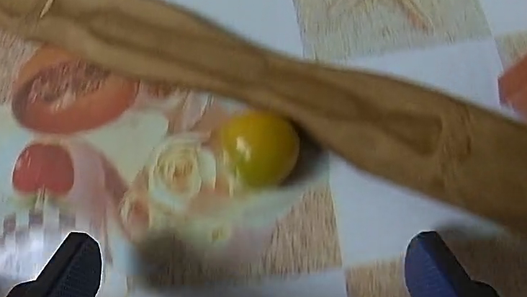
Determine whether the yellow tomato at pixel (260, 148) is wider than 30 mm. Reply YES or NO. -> NO
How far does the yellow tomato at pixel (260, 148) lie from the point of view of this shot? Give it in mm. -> About 115 mm
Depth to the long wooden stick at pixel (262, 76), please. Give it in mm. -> About 130 mm
